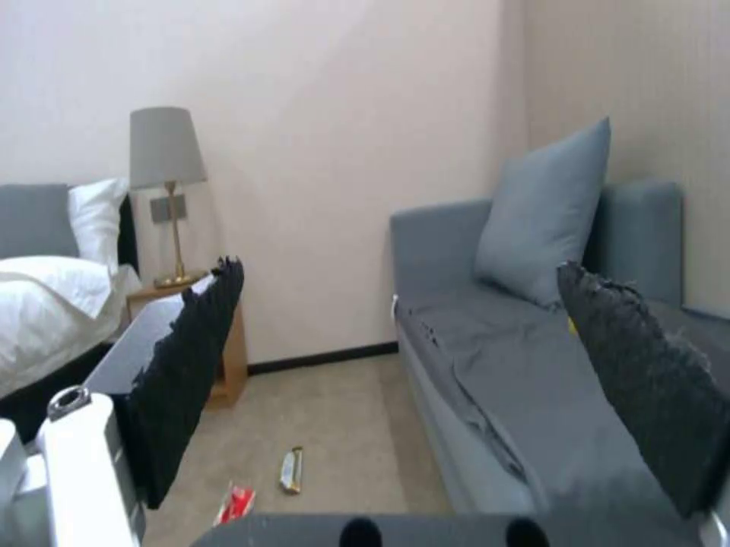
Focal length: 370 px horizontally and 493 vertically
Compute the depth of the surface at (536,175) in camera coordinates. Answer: approx. 4.5 feet
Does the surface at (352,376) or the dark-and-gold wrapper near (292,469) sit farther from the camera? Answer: the surface at (352,376)
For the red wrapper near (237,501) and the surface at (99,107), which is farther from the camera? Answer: the surface at (99,107)
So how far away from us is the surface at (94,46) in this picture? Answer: approx. 5.9 feet
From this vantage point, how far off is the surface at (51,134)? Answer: approx. 6.1 feet
